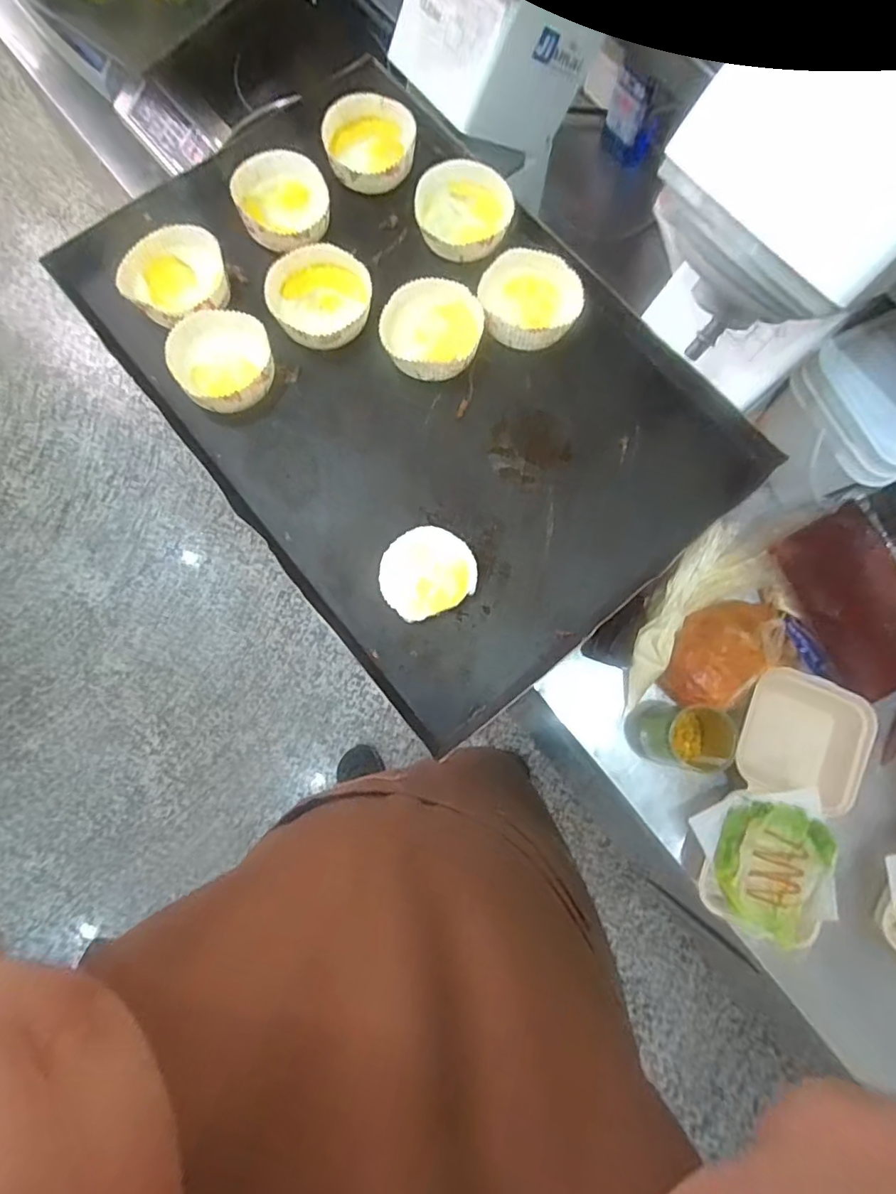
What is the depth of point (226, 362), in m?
0.477
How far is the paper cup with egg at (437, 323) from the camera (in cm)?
50.4
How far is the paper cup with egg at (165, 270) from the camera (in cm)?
50.8
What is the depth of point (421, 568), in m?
0.461
